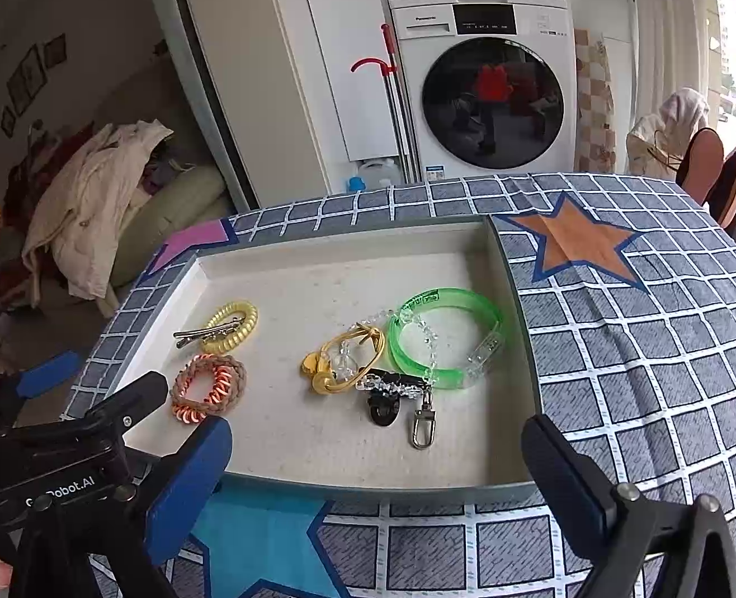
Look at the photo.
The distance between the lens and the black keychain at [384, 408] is 182 mm.
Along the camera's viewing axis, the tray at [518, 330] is 177 mm out.
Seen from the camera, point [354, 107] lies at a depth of 1108 mm.
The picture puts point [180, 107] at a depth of 938 mm.
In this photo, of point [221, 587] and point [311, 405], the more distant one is point [311, 405].
